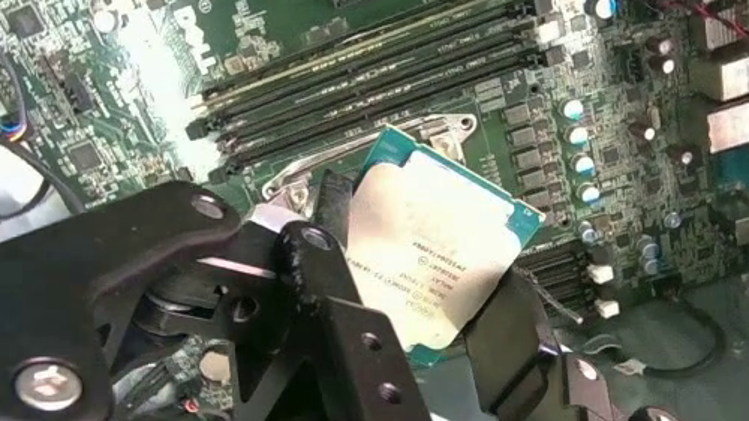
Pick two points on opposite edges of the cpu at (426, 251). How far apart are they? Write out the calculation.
Physical size: about 4.2 cm
Edges: (351, 199), (489, 295)
Size in the image = sqrt((489 - 351)^2 + (295 - 199)^2) = 168 px
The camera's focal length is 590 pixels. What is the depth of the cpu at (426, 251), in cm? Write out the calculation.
Depth = focal length * physical size / size in the image = 590 * 4.2 / 168 = 14.8 cm
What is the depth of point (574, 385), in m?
0.112
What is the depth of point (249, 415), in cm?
10.0
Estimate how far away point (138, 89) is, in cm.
25.9
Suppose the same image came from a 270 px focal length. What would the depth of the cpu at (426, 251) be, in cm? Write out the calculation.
Depth = focal length * physical size / size in the image = 270 * 4.2 / 168 = 6.8 cm
